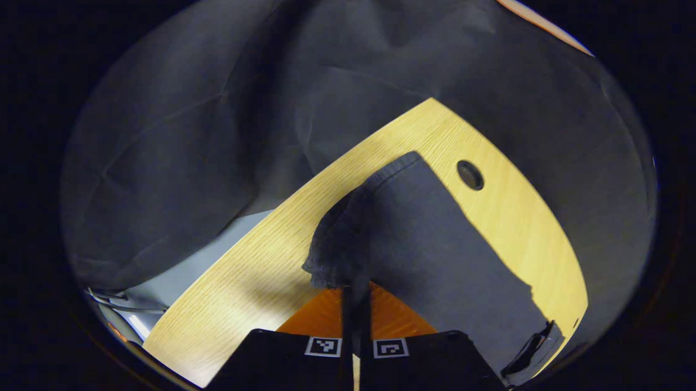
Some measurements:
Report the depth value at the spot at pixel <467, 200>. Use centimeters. It's roughly 25.8 cm from the lens.
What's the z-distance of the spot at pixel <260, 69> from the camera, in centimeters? It's about 33.7 cm away.
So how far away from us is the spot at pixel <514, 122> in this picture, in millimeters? It's roughly 278 mm from the lens.
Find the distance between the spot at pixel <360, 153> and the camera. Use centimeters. 25.9 cm, roughly.
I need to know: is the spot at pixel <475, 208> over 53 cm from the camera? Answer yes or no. No.
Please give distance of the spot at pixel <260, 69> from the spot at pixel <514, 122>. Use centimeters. Just about 56.2 cm.
